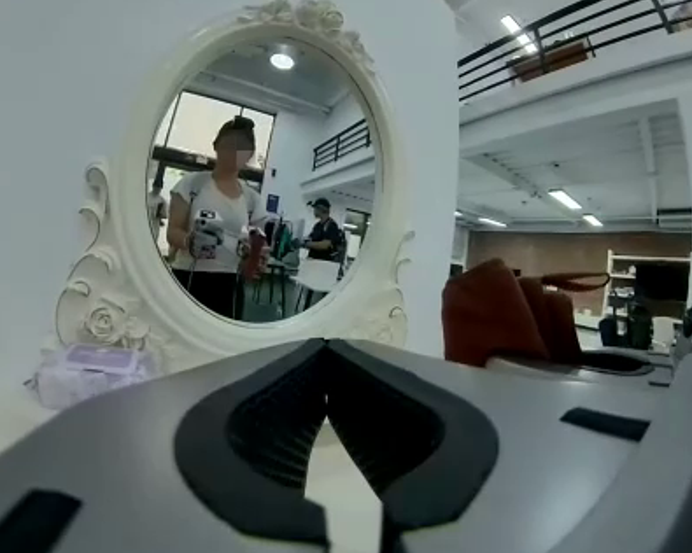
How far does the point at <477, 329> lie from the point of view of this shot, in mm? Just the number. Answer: 152
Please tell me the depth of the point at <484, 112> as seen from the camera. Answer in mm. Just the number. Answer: 2240
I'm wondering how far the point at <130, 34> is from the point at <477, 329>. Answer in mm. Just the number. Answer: 592
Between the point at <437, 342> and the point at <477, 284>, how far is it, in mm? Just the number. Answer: 614
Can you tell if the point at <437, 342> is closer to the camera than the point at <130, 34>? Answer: No
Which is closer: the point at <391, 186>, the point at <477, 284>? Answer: point at <477, 284>
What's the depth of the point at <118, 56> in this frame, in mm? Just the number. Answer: 231
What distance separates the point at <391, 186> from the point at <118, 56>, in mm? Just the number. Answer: 565
